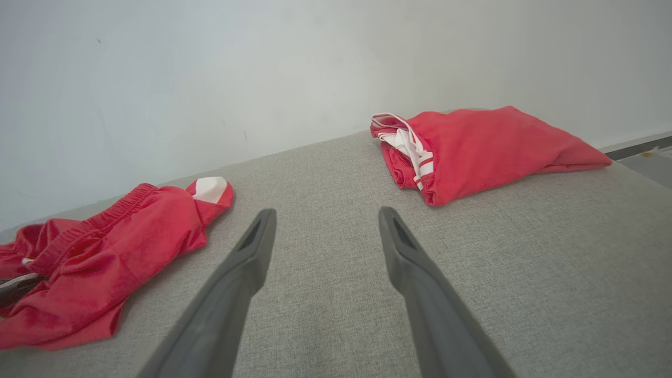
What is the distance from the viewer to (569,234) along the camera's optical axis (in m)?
0.190

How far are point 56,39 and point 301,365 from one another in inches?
28.01

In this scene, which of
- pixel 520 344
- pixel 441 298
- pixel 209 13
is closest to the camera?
pixel 441 298

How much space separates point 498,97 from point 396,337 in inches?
25.70

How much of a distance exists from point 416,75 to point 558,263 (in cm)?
50.1

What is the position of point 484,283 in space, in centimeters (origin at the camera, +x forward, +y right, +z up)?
(17.4, 10.1, -5.1)

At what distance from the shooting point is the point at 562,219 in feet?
0.665

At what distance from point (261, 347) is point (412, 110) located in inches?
22.65

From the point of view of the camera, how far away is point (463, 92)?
582 mm

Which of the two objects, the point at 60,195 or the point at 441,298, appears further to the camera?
the point at 60,195

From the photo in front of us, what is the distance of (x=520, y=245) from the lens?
0.628ft

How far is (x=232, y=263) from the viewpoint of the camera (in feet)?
0.259

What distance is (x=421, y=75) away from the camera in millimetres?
554

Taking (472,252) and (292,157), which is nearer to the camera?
(472,252)

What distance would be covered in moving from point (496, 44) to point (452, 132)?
1.411 ft

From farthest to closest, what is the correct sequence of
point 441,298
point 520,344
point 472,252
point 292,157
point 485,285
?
point 292,157 > point 472,252 > point 485,285 > point 520,344 > point 441,298

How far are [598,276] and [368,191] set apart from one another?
18.9 cm

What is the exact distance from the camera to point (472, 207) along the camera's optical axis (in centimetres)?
23.0

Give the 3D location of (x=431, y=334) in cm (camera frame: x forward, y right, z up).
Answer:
(6.4, 2.4, -3.2)

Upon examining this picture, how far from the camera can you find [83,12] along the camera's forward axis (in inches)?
16.95

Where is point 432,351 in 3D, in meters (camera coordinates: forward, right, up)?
(0.062, 0.023, -0.035)

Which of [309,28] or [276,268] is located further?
[309,28]

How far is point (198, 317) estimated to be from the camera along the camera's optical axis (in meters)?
0.060
